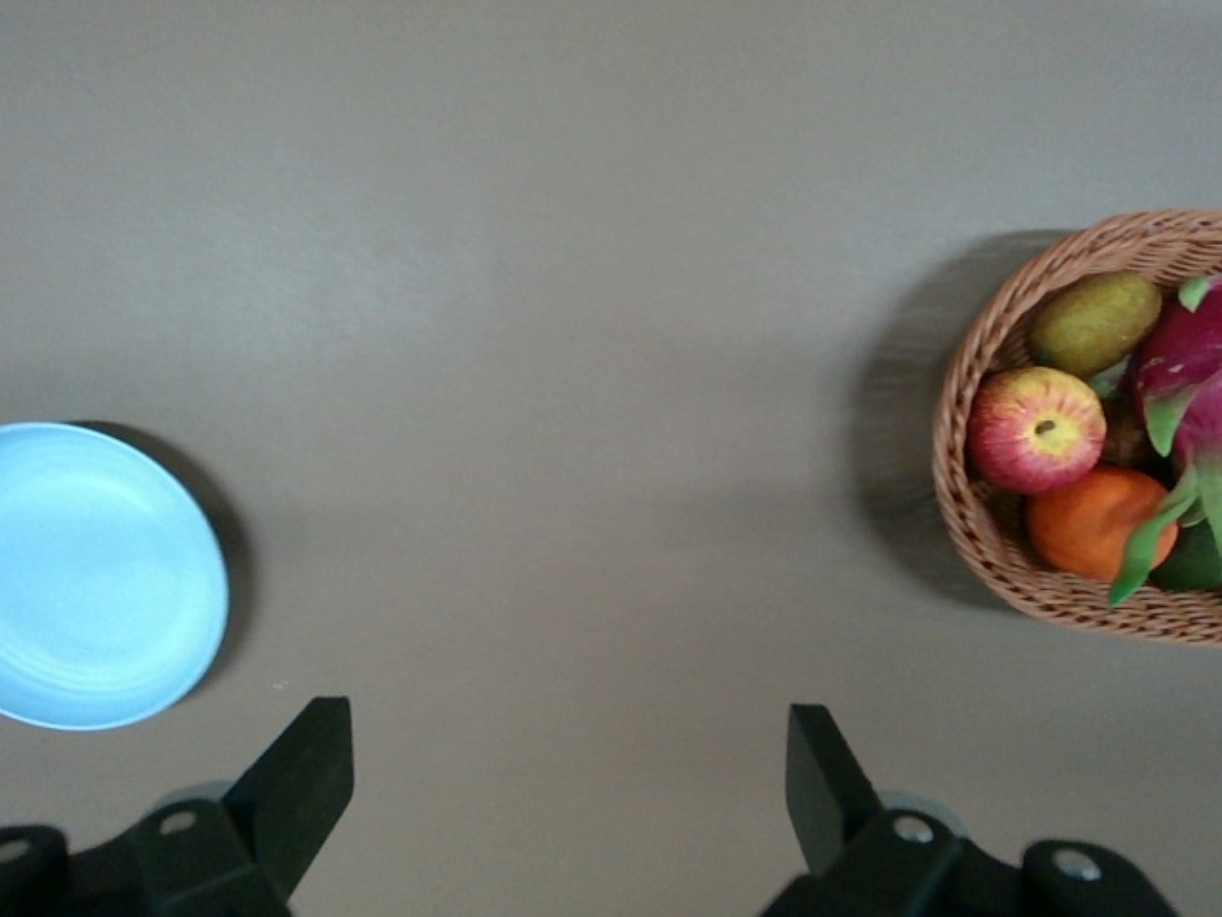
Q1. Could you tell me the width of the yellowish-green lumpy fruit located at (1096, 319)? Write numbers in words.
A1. Five centimetres.

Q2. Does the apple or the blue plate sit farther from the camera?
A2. The blue plate.

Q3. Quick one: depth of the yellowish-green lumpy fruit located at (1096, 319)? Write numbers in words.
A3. Forty centimetres.

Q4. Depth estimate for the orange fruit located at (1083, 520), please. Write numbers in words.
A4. Forty-two centimetres.

